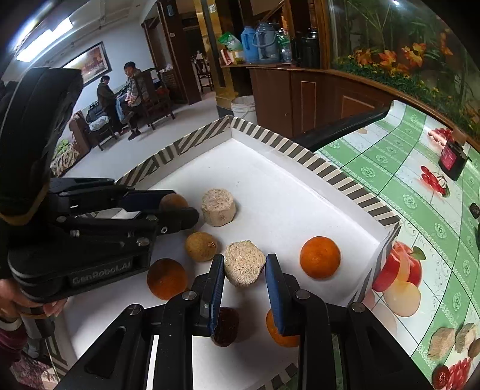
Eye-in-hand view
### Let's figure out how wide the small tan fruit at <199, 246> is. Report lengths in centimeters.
2.5 centimeters

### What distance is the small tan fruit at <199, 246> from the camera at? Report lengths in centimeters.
13.3 centimeters

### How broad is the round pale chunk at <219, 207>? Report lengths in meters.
0.028 meters

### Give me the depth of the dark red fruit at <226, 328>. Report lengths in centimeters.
10.2 centimeters

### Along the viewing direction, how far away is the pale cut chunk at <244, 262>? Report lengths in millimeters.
114 millimeters

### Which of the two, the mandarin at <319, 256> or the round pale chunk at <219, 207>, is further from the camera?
the round pale chunk

